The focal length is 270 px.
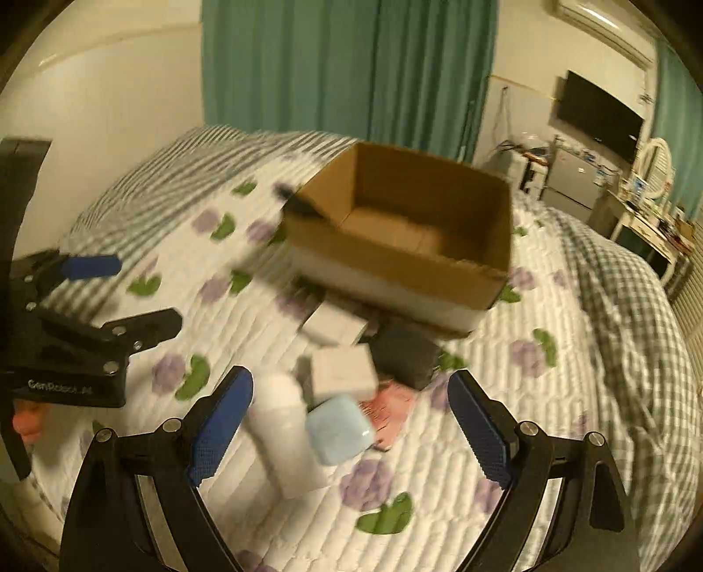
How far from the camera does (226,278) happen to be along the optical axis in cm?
29.7

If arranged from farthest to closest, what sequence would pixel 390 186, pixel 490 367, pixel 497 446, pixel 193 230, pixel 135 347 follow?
pixel 390 186 > pixel 193 230 > pixel 490 367 > pixel 135 347 > pixel 497 446

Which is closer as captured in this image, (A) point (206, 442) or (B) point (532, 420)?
(A) point (206, 442)

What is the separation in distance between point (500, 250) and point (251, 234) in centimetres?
31.2

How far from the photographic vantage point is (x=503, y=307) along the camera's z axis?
29.1cm

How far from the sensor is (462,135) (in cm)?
174.4

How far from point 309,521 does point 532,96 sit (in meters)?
2.341

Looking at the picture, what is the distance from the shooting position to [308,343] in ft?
0.853

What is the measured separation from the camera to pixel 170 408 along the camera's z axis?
0.186 meters

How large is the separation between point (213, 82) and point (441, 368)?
1.146 m

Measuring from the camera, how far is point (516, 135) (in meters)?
1.477

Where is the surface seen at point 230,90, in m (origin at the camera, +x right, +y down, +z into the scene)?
(-0.504, -0.855, 0.808)

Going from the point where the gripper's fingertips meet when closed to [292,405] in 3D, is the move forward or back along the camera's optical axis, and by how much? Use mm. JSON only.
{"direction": "forward", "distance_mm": 45}

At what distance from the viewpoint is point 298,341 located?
260mm

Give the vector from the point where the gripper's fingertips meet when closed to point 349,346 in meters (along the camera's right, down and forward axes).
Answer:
(-0.003, 0.008, 0.107)

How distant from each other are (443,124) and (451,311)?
2136mm

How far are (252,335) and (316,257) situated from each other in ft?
0.325

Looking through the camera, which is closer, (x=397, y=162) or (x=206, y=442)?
(x=206, y=442)

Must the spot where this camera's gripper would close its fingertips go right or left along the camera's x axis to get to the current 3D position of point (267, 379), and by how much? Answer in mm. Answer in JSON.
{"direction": "left", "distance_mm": 61}

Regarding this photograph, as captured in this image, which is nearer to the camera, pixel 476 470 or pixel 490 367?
pixel 476 470

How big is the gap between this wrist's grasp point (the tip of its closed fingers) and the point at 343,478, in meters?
0.110

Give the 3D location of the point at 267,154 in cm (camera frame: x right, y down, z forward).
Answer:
(-17.9, -30.1, 50.5)

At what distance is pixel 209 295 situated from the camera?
0.278 meters

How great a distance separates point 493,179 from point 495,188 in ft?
0.046

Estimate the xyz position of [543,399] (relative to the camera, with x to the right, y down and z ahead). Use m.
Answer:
(0.185, 0.101, 0.199)

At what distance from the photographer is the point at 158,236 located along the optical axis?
264mm

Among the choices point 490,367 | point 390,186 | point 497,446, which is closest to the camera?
point 497,446
